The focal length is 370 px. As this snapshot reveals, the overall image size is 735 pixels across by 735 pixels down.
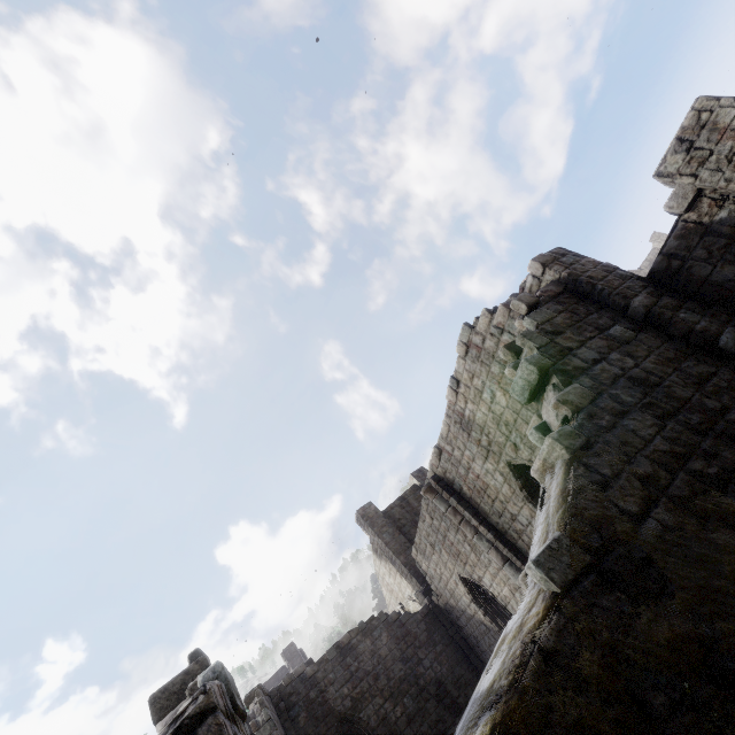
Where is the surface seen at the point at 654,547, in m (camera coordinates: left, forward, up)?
(-2.89, 3.71, -1.81)

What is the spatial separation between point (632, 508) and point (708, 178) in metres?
6.28

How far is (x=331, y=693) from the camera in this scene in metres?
17.7

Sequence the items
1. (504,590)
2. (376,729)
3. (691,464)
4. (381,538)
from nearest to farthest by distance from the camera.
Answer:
(691,464) < (504,590) < (376,729) < (381,538)

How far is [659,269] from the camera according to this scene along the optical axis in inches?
297

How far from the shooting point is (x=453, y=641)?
63.6ft

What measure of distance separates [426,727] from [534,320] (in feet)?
65.7

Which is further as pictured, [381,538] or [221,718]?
[381,538]

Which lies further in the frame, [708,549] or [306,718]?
[306,718]

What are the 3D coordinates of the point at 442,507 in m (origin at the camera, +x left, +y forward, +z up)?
(-3.00, 14.66, -5.56)

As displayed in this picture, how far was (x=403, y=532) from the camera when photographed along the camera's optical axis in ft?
79.0

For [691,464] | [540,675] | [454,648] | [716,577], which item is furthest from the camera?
[454,648]

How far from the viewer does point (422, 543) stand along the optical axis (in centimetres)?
1862

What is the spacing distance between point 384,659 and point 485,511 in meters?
11.3

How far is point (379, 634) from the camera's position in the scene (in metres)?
19.5

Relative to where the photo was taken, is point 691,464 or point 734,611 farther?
point 691,464

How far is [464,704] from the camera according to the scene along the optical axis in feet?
57.5

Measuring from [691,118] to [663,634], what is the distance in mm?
8137

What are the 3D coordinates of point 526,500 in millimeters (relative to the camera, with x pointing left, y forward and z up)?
(-5015, 11586, -4182)

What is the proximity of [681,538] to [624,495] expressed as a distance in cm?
59

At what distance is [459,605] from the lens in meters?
18.1

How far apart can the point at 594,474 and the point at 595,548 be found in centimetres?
96

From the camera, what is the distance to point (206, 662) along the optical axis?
5184 mm
